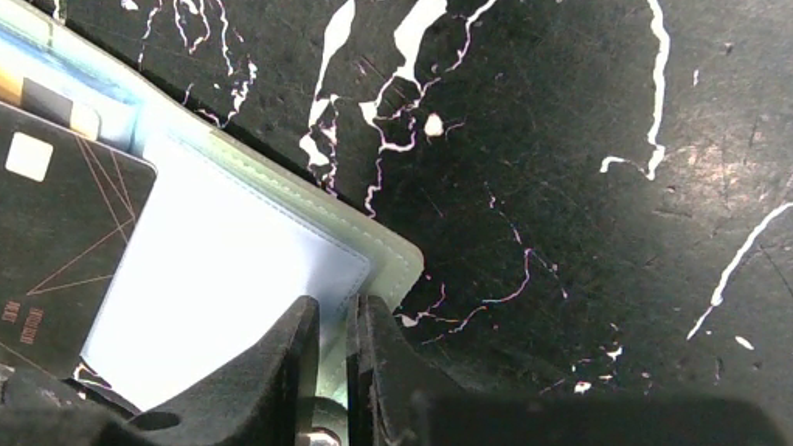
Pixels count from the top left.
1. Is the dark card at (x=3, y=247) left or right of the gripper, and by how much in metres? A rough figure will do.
0.08 meters to the left
